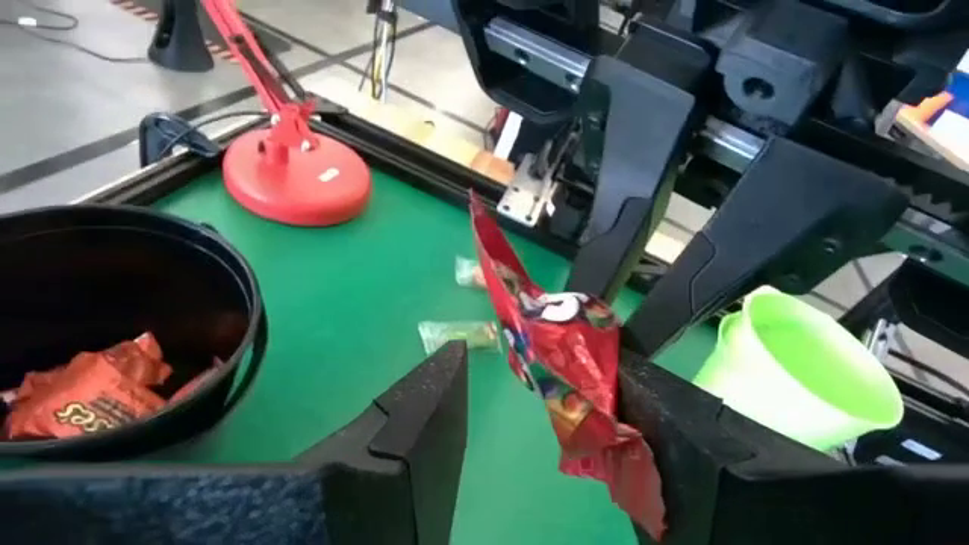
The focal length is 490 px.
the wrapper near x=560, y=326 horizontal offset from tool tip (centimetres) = 0.4 right
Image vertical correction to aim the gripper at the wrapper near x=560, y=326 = up
